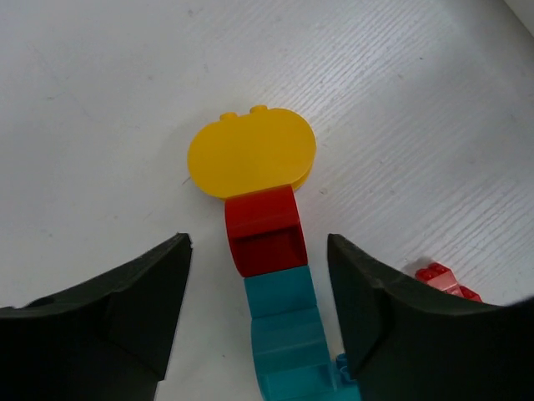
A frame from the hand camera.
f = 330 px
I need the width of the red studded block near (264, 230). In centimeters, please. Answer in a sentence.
The width of the red studded block near (264, 230) is 3.1 cm.
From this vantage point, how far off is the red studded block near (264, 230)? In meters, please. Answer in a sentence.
The distance between the lens and the red studded block near (264, 230) is 0.140 m.
